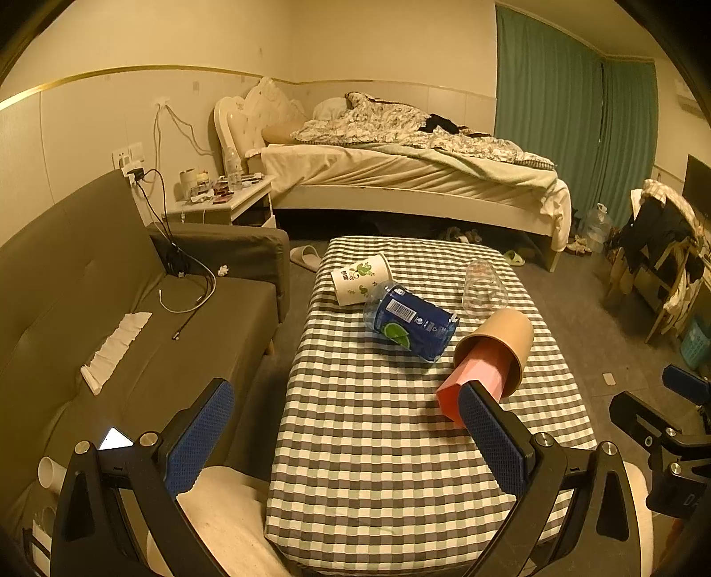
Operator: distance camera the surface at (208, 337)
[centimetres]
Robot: About 64.7 centimetres.
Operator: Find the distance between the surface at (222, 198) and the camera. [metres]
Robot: About 1.001 metres.
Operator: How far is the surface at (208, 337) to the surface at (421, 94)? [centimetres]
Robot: About 284.5 centimetres.
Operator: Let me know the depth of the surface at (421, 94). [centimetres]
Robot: About 207.3 centimetres.
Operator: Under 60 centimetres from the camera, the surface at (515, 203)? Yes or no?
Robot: No.
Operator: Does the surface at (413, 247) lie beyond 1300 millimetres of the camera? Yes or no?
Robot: No.
